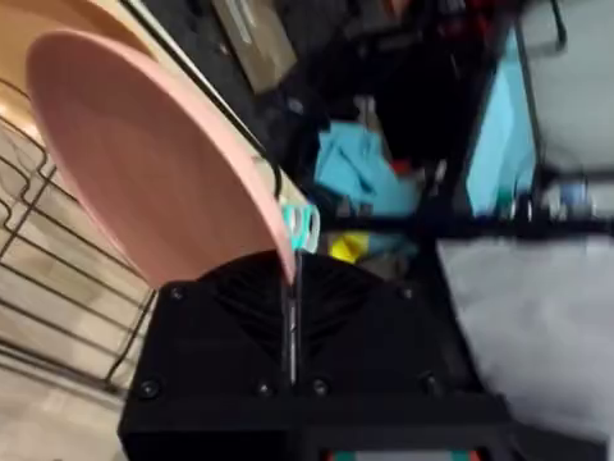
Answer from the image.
The surface at [532, 41] from the surface at [27, 277], distance? -> About 2.50 metres, straight-line.
The surface at [131, 360] from the surface at [253, 55], distance? -> About 1.78 metres, straight-line.
The surface at [557, 91] from the surface at [81, 26], distance? -> About 2.74 metres, straight-line.
Okay, the surface at [448, 214] versus the surface at [131, 360]: which one's closer to the camera? -> The nearer one is the surface at [131, 360].
For this image, determine the depth of the surface at [532, 41]. -> Looks like 2.29 metres.
